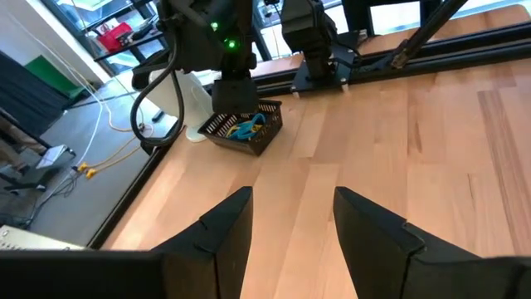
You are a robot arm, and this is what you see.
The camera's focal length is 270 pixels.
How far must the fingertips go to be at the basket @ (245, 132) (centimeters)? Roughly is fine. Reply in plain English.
Around 42 centimeters, I'd say.
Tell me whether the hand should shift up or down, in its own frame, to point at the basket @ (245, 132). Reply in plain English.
The gripper should go down.
